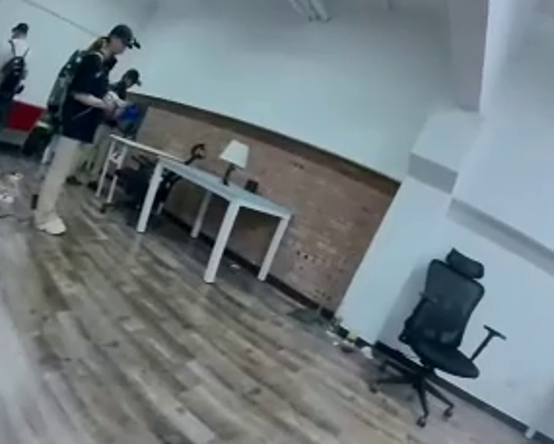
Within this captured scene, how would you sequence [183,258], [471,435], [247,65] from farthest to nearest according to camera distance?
[247,65], [183,258], [471,435]

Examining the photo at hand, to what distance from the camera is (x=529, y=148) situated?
5.952 ft

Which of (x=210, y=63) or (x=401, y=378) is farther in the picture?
(x=210, y=63)

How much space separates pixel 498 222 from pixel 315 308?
1807mm

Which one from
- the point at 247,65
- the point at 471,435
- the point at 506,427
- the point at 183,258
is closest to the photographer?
the point at 471,435

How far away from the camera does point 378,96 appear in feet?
8.653

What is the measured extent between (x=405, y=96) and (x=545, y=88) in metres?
1.202

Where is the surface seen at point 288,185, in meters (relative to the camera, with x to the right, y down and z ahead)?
(0.111, -0.359, 3.103)

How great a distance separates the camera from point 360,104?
2716 millimetres

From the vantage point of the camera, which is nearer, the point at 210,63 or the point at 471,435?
the point at 471,435

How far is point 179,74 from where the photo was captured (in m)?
4.232

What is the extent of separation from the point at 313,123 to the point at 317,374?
90.01 inches

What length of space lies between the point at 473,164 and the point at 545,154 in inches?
23.50

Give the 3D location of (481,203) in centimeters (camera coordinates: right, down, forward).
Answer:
(152.5, -23.2, 196.0)

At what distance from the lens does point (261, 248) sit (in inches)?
124.61

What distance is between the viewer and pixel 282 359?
1.688 metres

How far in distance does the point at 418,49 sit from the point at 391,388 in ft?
9.717

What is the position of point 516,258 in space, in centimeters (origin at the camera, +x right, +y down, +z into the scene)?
(184.5, 17.8, 182.0)

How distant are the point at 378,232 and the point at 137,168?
263.2 centimetres

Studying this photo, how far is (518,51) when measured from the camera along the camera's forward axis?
1.982 meters

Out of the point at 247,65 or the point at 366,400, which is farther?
the point at 247,65

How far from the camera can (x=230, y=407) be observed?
3.760 ft

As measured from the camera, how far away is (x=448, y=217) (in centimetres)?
218.6
